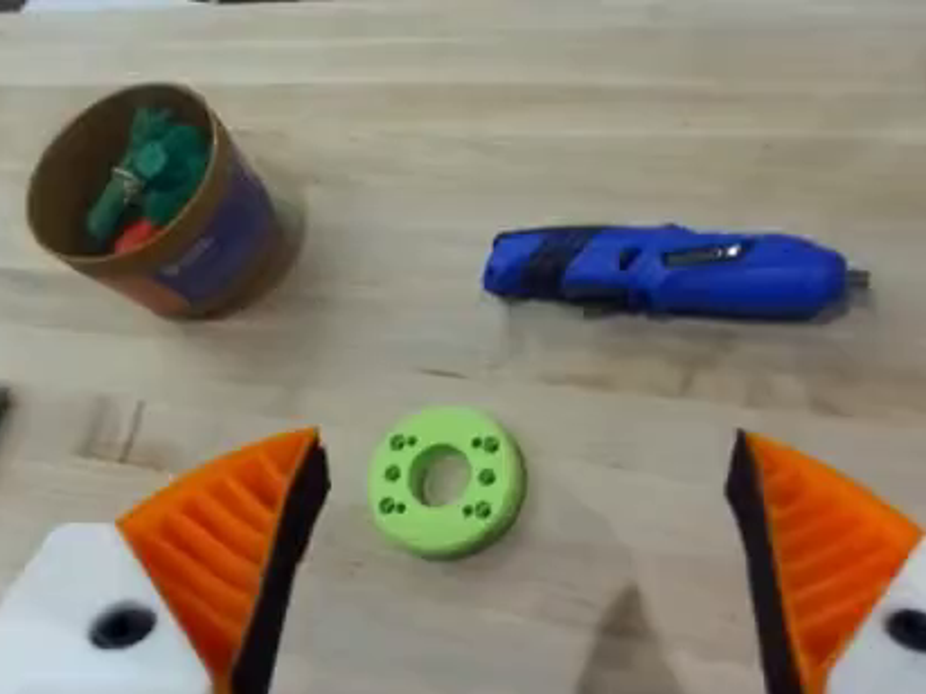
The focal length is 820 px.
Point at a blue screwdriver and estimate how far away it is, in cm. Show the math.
Pixel: (661, 269)
Edge pixels: (488, 261), (868, 279)
Size in the image = √((868 - 488)² + (279 - 261)²) = 380 px
True size ≈ 21.9 cm
Depth = focal length · true size / size in the image = 820 · 21.9 / 380 = 47.3 cm
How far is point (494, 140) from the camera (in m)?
0.58
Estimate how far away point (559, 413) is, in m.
0.49
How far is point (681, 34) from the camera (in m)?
0.57
